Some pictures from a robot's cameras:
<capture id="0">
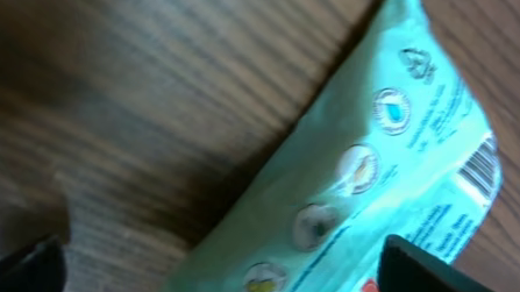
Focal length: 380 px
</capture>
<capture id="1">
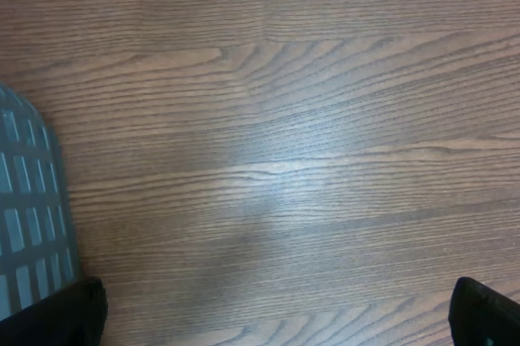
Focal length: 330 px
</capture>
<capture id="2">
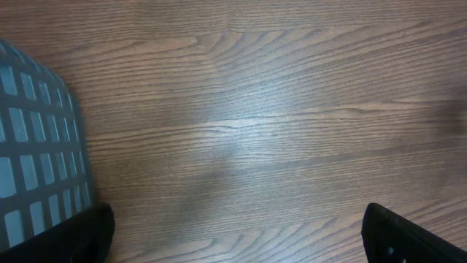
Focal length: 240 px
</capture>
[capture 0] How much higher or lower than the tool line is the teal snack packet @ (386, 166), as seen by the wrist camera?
up: 1.6 cm
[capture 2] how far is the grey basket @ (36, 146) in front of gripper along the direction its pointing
around 9.7 cm
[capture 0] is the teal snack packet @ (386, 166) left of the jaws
no
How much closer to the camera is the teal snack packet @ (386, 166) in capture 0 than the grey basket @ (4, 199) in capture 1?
9.6 cm
